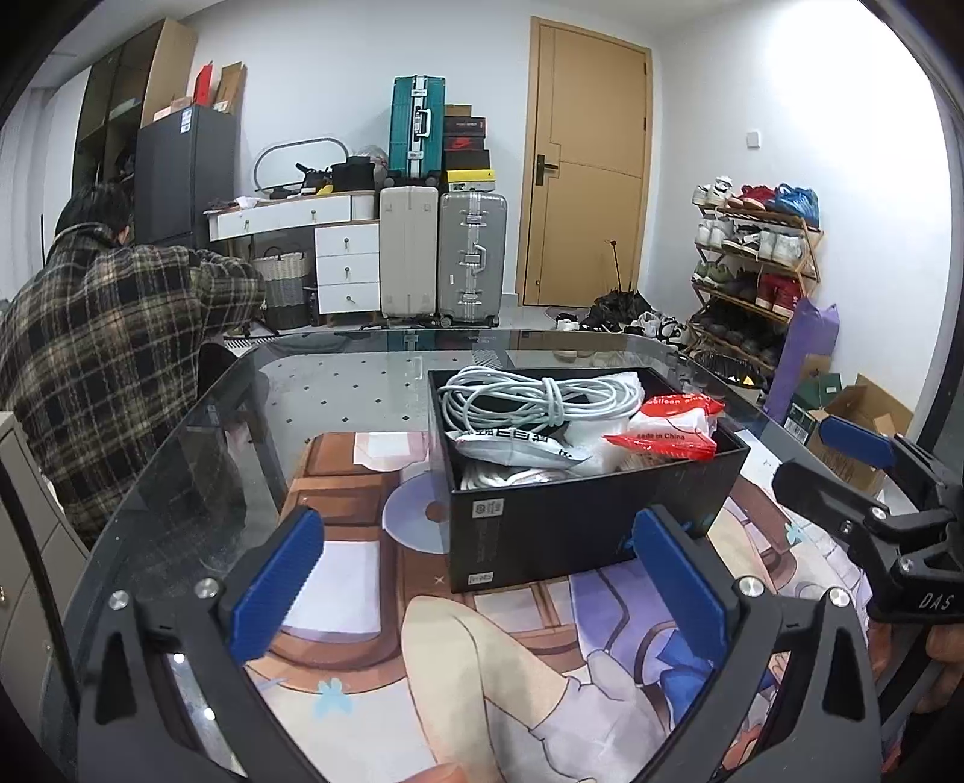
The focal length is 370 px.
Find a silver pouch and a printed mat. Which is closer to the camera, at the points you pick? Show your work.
Silver pouch: at (517, 444), depth ≈ 19.2 cm
Printed mat: at (373, 603), depth ≈ 16.5 cm
Compare the depths: 16.5 < 19.2
Closer to the camera: printed mat
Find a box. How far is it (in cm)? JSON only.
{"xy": [578, 511], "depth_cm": 16.1}
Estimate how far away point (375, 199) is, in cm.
163.8
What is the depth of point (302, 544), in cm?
8.8
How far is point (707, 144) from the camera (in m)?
1.517
